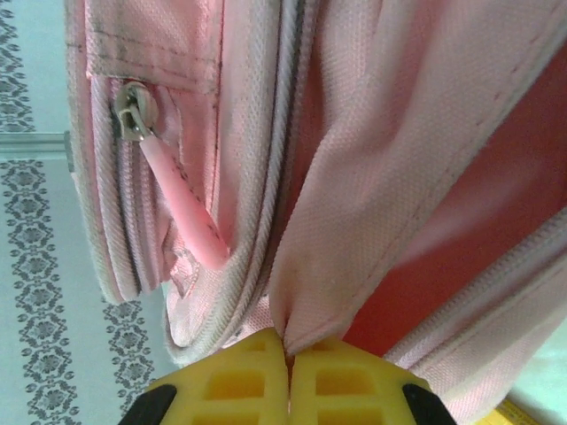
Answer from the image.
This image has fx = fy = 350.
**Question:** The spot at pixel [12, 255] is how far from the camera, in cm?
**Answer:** around 63.6 centimetres

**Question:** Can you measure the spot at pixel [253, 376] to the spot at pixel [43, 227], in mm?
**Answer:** around 761 millimetres

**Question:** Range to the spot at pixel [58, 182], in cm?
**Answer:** around 71.2 centimetres

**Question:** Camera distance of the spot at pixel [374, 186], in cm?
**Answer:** around 7.5 centimetres

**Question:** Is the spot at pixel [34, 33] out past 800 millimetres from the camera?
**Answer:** no

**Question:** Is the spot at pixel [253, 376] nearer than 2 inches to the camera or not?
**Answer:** no

